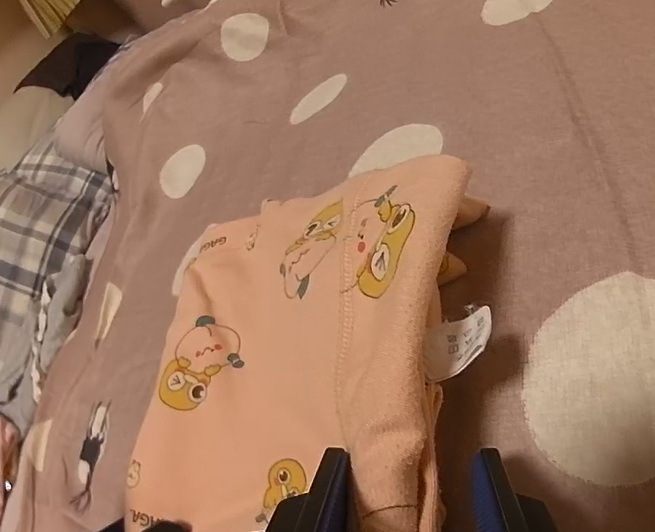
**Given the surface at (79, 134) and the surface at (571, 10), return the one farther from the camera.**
Farther: the surface at (79, 134)

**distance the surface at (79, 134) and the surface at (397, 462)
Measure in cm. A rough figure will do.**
Around 104cm, point to point.

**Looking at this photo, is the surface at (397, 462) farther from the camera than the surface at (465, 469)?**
no

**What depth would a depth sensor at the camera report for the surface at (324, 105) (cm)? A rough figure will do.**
The surface at (324, 105) sits about 40cm away.

